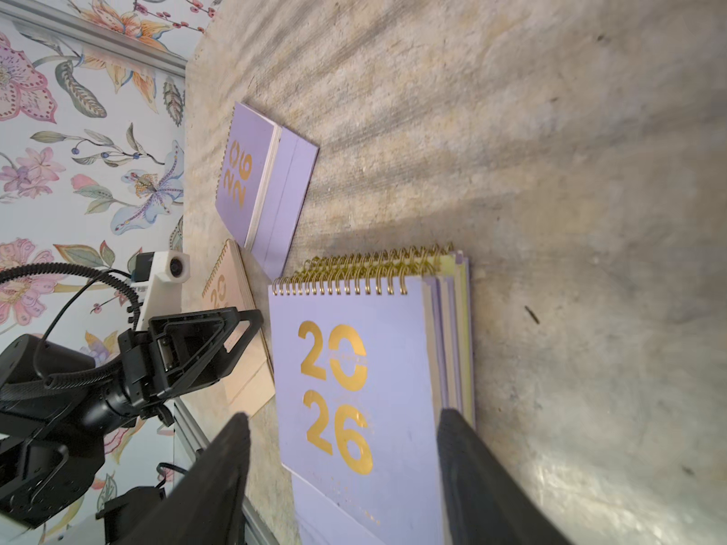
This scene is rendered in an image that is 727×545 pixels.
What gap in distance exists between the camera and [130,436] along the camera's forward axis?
0.65m

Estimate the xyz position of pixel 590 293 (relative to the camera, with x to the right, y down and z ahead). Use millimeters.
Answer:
(101, 8, 147)

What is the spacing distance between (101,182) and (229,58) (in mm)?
392

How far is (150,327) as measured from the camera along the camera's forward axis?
0.26 m

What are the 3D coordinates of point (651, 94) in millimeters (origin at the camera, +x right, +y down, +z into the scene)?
(116, -67, 132)

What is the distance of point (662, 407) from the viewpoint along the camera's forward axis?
0.13 metres

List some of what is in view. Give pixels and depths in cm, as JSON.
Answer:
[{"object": "peach-pink calendar", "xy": [227, 283], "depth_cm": 42.6}, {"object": "lone lilac calendar", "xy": [251, 175], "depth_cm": 36.8}]

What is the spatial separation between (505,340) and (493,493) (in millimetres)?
115

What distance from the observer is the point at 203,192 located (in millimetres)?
547

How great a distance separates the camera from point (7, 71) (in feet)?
1.58

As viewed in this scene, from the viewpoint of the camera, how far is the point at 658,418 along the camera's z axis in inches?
5.25

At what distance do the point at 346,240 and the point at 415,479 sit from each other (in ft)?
0.55

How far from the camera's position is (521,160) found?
0.17 metres

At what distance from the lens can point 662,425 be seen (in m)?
0.13

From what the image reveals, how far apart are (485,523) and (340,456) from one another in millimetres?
136

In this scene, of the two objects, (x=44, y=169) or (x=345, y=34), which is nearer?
(x=345, y=34)

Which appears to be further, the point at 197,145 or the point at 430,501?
the point at 197,145

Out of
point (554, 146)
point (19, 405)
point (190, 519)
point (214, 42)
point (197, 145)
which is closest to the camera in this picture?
point (190, 519)
